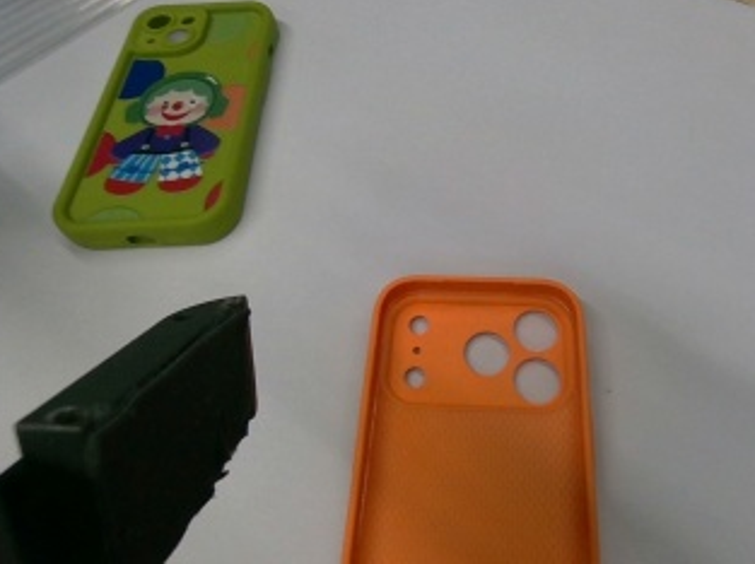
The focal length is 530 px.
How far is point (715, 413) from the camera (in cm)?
17.7
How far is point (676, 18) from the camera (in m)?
0.28
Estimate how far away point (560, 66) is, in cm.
26.3
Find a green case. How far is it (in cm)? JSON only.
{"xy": [160, 172], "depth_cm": 22.6}
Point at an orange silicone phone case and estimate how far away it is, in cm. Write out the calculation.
Location: (471, 492)
Opposite edges: (363, 420), (589, 420)
Apparent size = 589 - 363 = 226 px
Real size ≈ 7.6 cm
Distance = focal length × real size / apparent size = 530 × 7.6 / 226 = 17.8 cm
